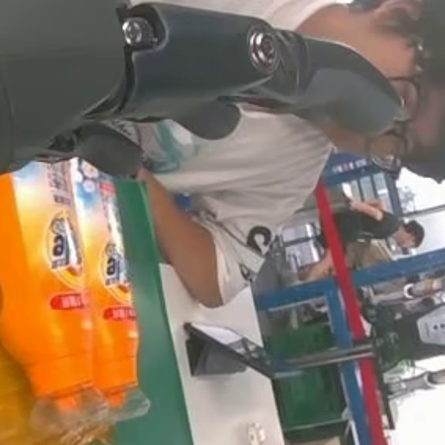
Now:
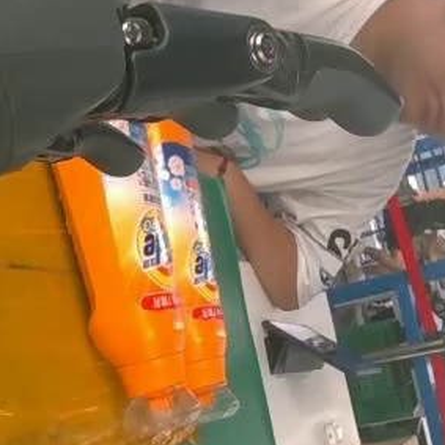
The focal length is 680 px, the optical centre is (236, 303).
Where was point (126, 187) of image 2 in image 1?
[36, 188]
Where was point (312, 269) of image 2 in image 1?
[232, 266]
